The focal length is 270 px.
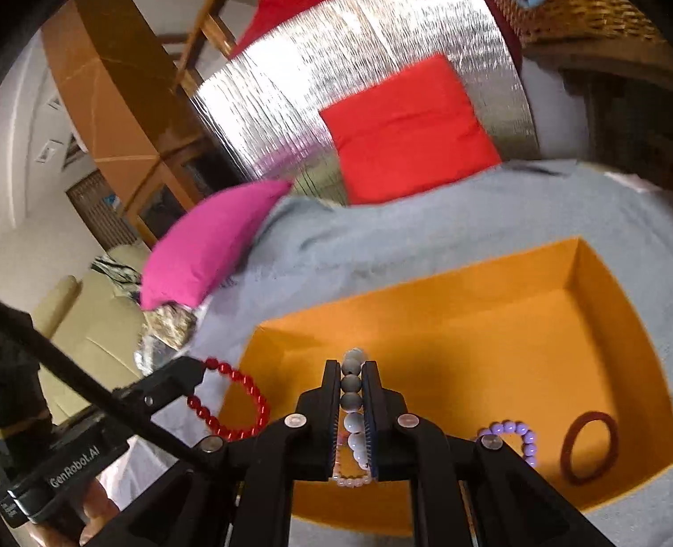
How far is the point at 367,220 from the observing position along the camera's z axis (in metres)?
0.53

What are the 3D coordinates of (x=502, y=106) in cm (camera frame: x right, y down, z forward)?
(47.0, -50.1, 57.2)

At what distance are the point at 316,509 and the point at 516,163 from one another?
0.62 meters

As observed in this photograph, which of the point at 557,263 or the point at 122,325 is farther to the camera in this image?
the point at 122,325

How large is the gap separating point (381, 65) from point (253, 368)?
2.638ft

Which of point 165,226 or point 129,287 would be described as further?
point 165,226

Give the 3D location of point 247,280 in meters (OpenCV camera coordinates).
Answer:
(-0.184, 0.012, 0.541)

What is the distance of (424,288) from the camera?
23.4 cm

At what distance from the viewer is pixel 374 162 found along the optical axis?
0.64 metres

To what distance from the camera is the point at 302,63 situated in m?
0.64

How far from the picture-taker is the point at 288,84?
0.69 metres

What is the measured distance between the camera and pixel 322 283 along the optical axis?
43.5 cm

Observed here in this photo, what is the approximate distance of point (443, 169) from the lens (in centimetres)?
55.4

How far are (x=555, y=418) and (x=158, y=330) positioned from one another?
801 mm

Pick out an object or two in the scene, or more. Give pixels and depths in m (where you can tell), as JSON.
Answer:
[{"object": "purple bead bracelet", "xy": [521, 430]}, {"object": "dark red ring band", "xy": [589, 448]}, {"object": "orange box", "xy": [542, 321], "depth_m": 0.190}, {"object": "small pink bead bracelet", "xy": [350, 481]}]

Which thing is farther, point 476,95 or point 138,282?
point 138,282

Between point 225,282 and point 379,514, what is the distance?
1.749 feet

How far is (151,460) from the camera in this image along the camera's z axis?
0.30 m
